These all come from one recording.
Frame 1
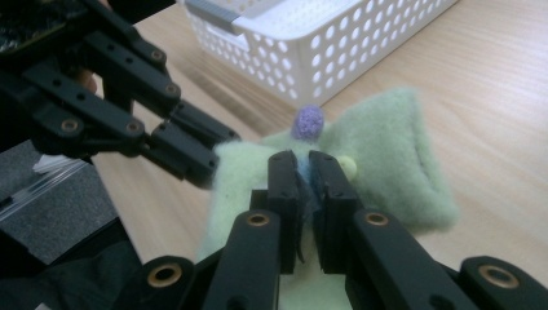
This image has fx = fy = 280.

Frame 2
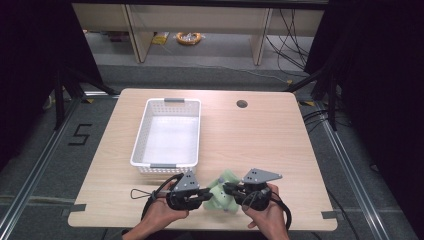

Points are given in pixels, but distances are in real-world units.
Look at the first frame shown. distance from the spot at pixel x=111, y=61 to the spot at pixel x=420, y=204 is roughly 6 inches
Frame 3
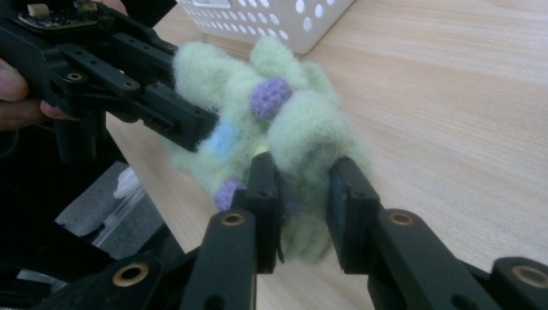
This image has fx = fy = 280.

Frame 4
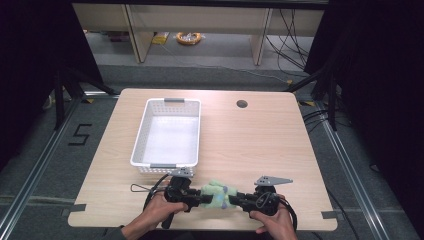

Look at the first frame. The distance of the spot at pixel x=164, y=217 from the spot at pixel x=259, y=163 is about 5 inches.
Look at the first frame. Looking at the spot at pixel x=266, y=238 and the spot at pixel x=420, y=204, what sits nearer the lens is the spot at pixel x=266, y=238.
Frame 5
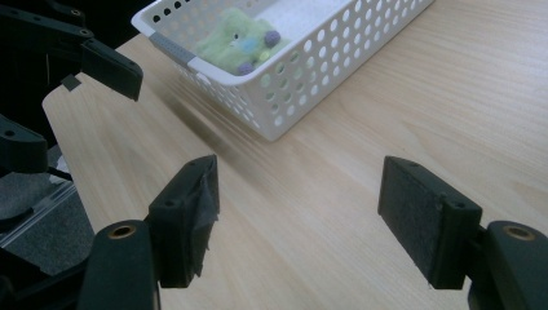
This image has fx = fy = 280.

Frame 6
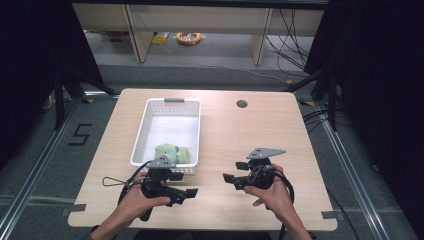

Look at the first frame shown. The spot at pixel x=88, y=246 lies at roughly 16 inches from the camera.
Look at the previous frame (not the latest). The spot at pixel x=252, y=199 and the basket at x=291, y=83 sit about 4 inches from each other.
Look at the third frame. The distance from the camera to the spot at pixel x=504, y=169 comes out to 5 inches.
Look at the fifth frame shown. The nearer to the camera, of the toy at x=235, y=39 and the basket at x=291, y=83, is the basket.
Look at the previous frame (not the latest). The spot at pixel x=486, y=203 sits 7 inches from the camera.
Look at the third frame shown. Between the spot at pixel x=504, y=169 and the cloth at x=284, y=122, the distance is 4 inches.
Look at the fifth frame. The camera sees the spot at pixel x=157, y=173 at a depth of 11 inches.
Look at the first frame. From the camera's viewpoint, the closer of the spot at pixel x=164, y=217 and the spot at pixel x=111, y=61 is the spot at pixel x=111, y=61.
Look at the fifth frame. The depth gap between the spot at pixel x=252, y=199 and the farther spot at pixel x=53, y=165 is 43 inches.
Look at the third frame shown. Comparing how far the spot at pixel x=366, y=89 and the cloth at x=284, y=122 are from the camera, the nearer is the cloth at x=284, y=122.
